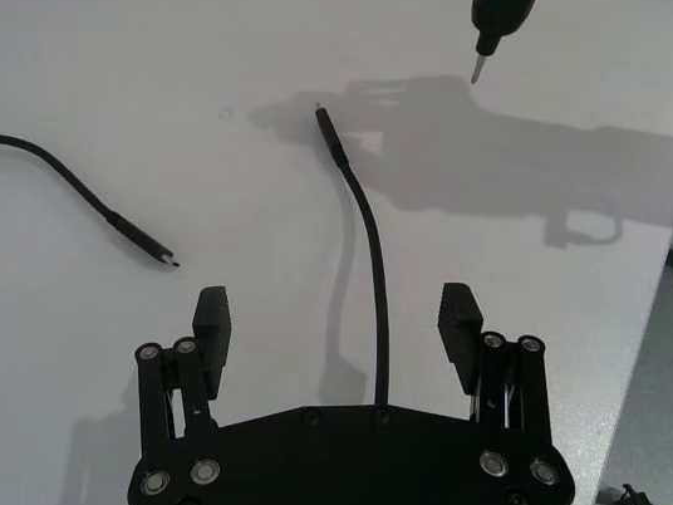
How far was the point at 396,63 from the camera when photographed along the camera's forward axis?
1.024ft

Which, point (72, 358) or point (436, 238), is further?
point (436, 238)

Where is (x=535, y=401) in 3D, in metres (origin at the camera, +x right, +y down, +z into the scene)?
(0.052, 0.039, 0.129)

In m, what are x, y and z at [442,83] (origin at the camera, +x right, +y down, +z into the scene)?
(0.065, -0.104, 0.306)

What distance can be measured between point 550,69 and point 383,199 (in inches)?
6.16

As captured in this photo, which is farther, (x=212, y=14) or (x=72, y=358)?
(x=212, y=14)

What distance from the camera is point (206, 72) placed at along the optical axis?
0.971ft

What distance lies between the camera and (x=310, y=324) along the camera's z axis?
22.0 cm

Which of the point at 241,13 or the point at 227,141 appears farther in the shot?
the point at 241,13

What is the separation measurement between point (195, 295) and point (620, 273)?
207 mm

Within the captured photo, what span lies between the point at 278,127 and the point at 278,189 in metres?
0.044

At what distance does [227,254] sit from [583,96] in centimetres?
23.9

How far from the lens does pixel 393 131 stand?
0.283 metres

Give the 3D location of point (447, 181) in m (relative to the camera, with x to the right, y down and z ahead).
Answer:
(0.059, -0.038, 0.268)

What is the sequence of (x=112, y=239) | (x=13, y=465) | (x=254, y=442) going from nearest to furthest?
1. (x=254, y=442)
2. (x=13, y=465)
3. (x=112, y=239)

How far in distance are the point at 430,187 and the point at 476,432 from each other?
0.173 meters

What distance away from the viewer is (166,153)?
26.2 centimetres

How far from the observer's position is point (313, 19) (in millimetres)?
331

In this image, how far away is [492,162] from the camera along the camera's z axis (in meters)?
0.277

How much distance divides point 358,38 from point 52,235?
220mm

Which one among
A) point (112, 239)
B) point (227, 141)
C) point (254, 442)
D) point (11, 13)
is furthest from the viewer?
point (11, 13)

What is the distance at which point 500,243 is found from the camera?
25.1cm

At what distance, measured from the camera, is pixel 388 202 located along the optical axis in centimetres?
25.7
